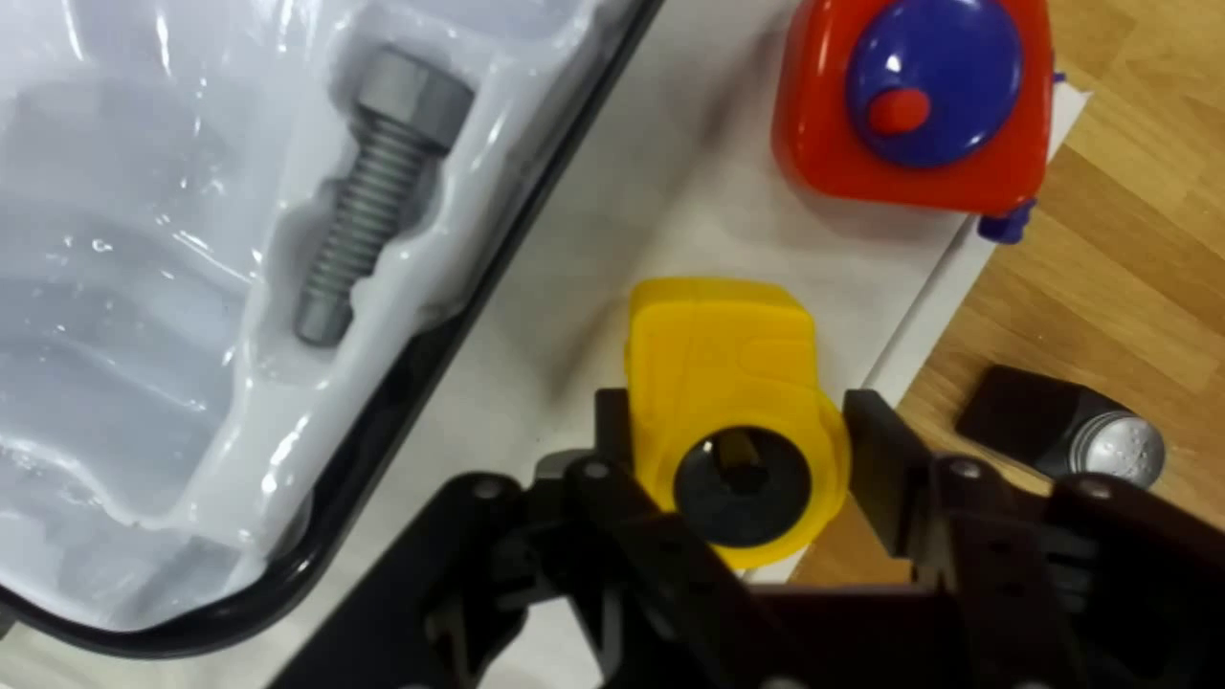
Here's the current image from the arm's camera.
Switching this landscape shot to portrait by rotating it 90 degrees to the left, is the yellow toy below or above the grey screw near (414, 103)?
Above
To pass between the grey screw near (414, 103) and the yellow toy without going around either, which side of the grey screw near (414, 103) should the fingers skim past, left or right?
Right
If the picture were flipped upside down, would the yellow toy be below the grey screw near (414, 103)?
No
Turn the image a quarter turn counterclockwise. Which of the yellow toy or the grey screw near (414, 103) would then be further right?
The yellow toy
